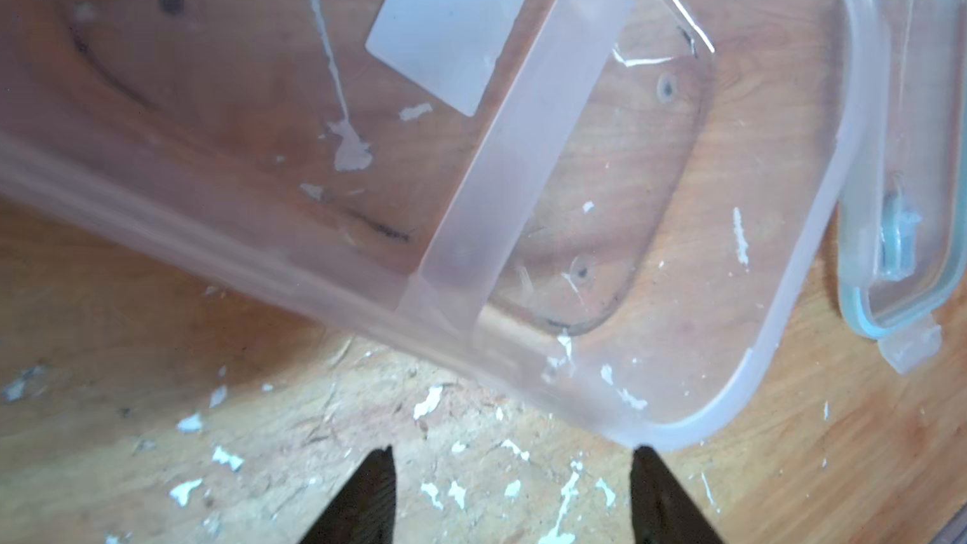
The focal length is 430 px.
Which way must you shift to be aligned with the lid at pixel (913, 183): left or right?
right
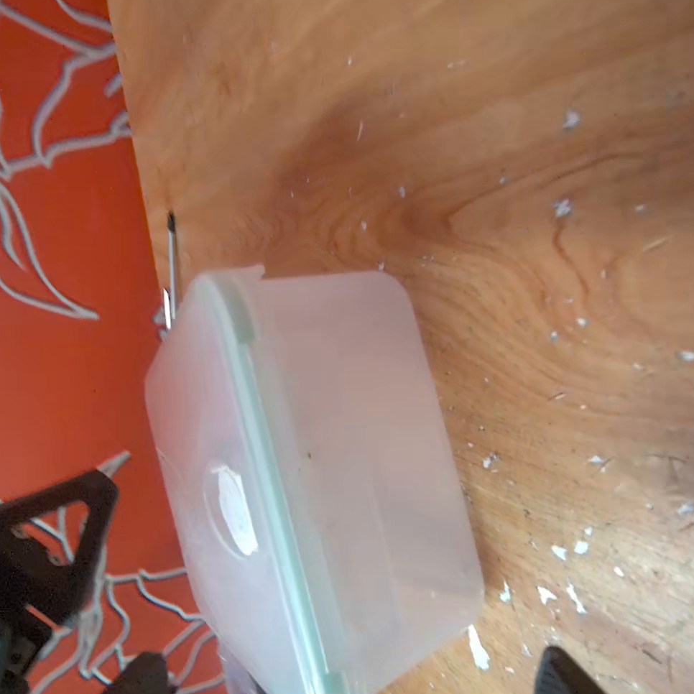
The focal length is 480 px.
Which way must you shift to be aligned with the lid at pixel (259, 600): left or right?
left
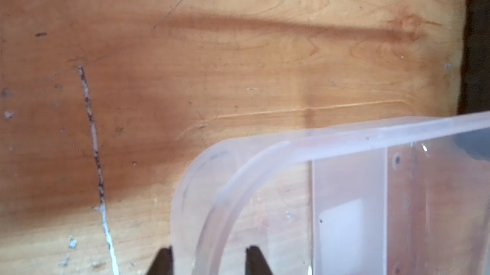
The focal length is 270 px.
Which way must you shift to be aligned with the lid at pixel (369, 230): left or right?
right
